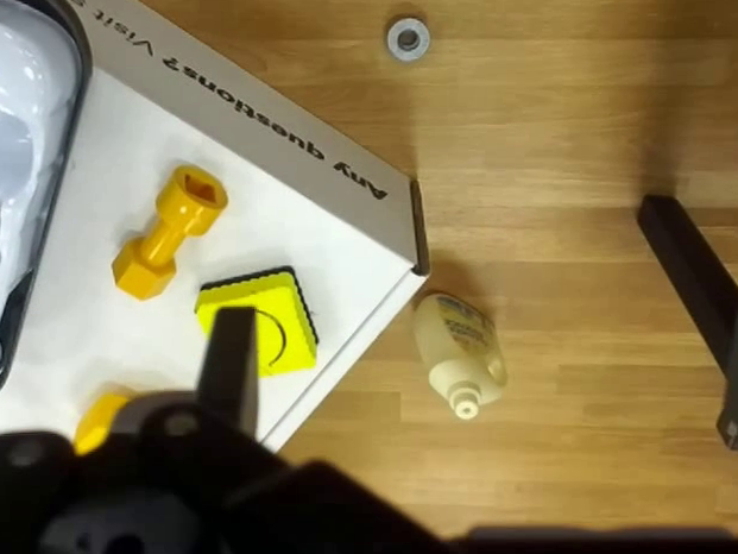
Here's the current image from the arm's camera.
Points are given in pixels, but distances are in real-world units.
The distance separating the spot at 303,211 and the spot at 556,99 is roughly 0.179 m.
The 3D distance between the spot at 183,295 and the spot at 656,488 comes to 0.403 m.
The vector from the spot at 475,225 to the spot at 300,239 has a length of 0.159 m.
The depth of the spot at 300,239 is 0.430 m.
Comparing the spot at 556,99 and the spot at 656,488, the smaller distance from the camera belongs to the spot at 556,99.
